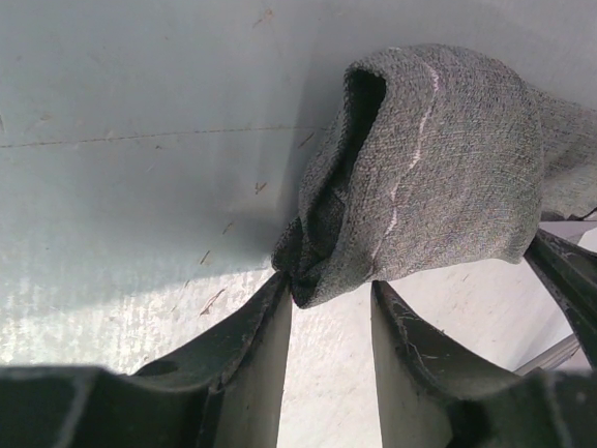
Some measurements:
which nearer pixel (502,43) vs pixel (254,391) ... pixel (254,391)
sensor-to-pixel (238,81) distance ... 115 millimetres
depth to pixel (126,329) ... 138 millimetres
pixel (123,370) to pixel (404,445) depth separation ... 74 millimetres
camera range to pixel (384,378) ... 103 millimetres
